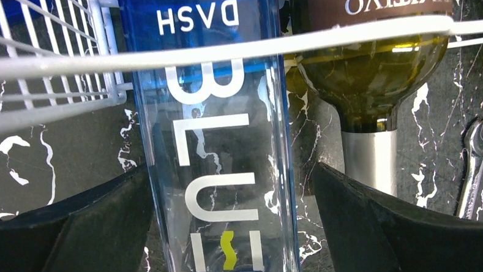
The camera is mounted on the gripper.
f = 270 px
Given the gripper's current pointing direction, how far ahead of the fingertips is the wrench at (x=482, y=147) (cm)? 5.7
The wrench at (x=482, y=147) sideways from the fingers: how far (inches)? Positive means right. 8.5
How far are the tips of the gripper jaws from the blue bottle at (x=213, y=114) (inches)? 2.2
